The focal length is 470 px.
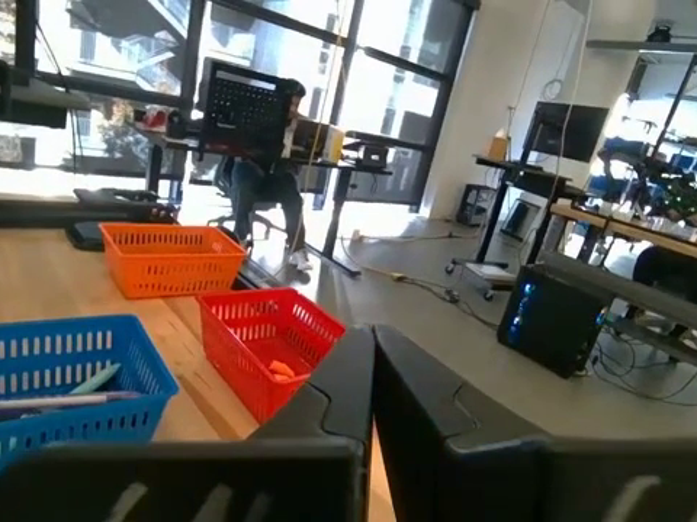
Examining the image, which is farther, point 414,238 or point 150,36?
point 414,238

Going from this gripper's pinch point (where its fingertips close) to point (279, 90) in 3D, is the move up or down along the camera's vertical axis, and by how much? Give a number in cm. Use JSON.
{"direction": "up", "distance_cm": 92.9}

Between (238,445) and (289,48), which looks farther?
(289,48)

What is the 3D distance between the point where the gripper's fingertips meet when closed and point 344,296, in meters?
2.949

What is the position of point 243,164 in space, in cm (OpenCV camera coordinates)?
(-74.4, -68.0, 328.1)

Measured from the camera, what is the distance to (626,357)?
3.170 metres

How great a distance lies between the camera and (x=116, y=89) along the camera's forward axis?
3.404 m

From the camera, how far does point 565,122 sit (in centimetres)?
334.8

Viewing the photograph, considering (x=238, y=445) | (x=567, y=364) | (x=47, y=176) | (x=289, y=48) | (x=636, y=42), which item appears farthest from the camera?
(x=636, y=42)

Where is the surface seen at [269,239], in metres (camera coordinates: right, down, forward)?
(-0.621, -0.165, 3.654)

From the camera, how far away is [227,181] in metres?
3.408

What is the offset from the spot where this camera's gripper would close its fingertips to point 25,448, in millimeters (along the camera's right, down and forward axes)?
(-185, 85, 141)

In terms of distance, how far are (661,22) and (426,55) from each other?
220.8 cm

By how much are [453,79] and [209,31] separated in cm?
278.0

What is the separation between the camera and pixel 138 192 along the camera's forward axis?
2.314 ft

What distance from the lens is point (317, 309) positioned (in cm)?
48.1

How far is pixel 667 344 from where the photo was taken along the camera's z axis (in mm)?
2744

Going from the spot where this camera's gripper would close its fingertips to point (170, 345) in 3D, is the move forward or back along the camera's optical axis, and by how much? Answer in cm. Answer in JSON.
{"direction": "forward", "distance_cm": 33.7}

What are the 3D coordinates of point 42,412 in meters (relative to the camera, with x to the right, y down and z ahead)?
(-0.184, 0.091, 0.273)

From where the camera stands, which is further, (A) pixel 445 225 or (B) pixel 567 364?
(A) pixel 445 225

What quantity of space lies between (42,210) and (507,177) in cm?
336.6

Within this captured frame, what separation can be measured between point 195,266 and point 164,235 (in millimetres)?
105

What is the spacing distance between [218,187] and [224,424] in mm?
3288

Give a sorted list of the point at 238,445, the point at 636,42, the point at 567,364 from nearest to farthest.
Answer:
the point at 238,445 → the point at 567,364 → the point at 636,42

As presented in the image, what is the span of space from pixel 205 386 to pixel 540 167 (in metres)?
3.602

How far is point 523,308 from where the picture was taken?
2849 mm

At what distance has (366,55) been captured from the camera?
4.599 metres
